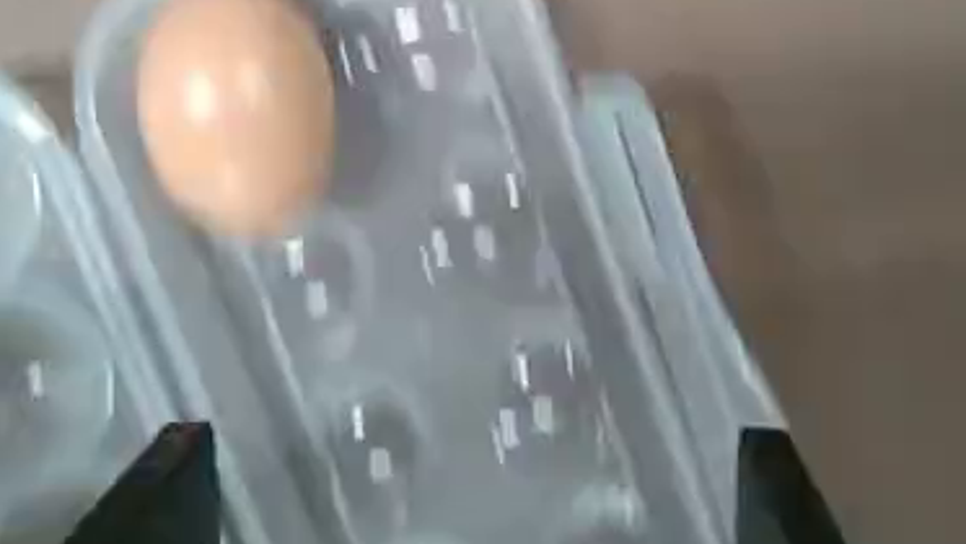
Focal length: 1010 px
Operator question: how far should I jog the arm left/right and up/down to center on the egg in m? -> 0.055 to the left / 0.048 up
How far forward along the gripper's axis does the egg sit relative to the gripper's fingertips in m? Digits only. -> 0.059
